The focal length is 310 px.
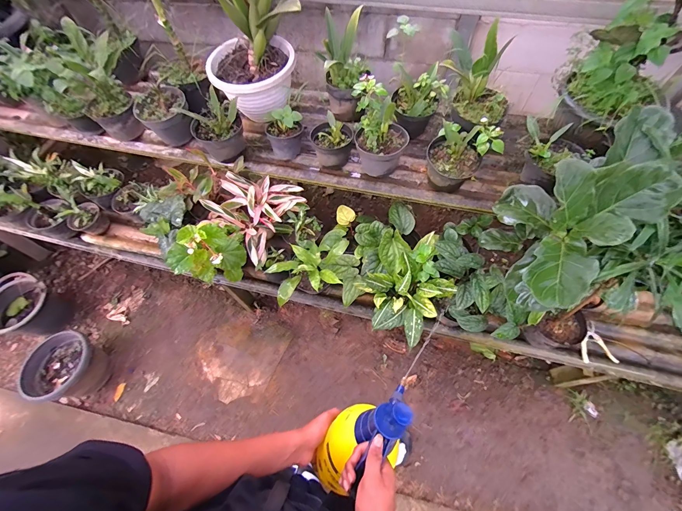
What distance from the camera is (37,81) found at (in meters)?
1.179

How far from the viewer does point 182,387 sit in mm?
1510

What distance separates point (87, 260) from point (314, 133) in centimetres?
181.5

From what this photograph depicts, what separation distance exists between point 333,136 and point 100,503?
3.483 ft

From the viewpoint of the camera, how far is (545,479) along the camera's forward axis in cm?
124.1

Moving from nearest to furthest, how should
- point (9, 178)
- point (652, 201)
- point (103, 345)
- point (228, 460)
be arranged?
point (228, 460) < point (652, 201) < point (9, 178) < point (103, 345)

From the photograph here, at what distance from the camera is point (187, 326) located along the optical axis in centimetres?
164.8

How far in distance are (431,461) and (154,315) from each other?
1577 millimetres

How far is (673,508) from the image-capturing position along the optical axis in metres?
1.176

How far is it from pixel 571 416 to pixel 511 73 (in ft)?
5.508

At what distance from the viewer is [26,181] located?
140.7cm

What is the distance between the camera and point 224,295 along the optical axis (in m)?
1.705

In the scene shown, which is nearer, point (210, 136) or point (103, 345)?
point (210, 136)

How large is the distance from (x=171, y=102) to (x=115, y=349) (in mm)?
1287

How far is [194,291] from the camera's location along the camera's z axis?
178.2 centimetres

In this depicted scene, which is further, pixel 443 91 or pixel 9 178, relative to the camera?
pixel 9 178

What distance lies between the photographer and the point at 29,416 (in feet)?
4.871

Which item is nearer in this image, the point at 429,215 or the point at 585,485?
the point at 585,485

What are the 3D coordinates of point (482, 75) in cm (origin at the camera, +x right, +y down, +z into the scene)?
(46.9, -59.4, 101.3)

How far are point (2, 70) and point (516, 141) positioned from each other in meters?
1.988

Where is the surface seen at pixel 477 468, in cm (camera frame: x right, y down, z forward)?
(56.0, 87.4, 125.9)

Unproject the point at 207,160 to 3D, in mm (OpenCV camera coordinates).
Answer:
(-494, -354, 1138)

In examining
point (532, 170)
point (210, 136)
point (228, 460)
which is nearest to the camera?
point (228, 460)
